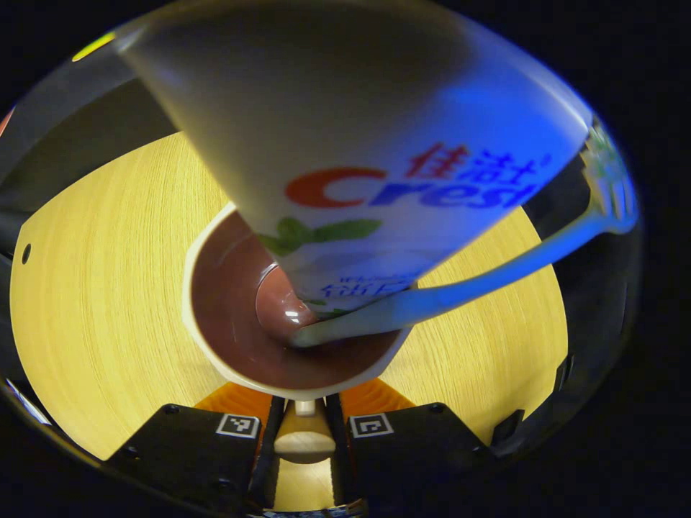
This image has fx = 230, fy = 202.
The z-distance from the camera to pixel (135, 322) is 18.9 cm.
The z-distance from the camera to pixel (142, 361) is 16.7 cm.
The z-distance from the camera to pixel (183, 382) is 17.2 cm.
The z-distance from the camera to pixel (491, 254) is 37.0 cm.
The z-distance from the camera to pixel (486, 303) is 30.8 cm.
The z-distance from the camera to pixel (121, 199) is 25.8 cm.
Pixel (161, 299) sits 21.7 cm from the camera.
distance from pixel (121, 199) to pixel (183, 382) is roughly 38.2 cm
